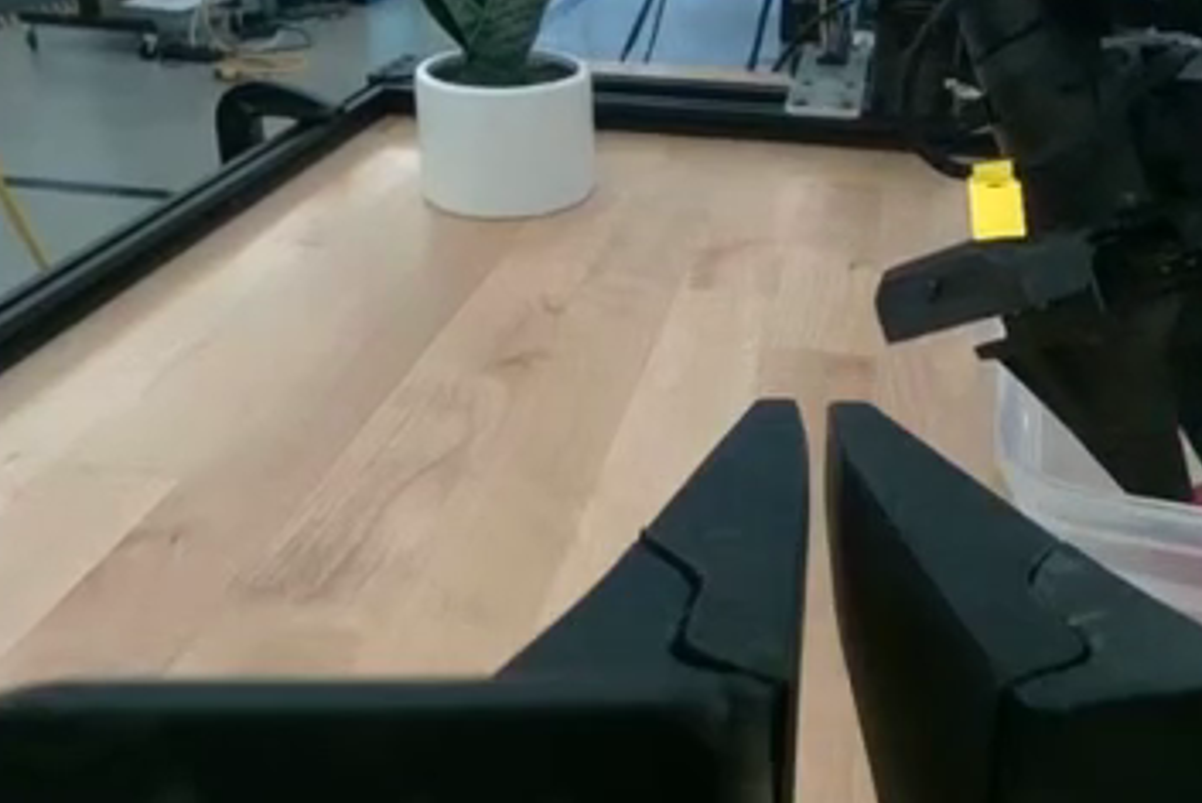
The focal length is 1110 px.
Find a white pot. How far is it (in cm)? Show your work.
Position in the image: (503, 138)
Opposite edges: (418, 134), (592, 134)
Size in the image = 592 − 418 = 174 px
Actual size ≈ 9.3 cm
Distance from the camera = focal length × actual size / size in the image = 1110 × 9.3 / 174 = 59.3 cm
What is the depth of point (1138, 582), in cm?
30.5
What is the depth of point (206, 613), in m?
0.32
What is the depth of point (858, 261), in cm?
55.7
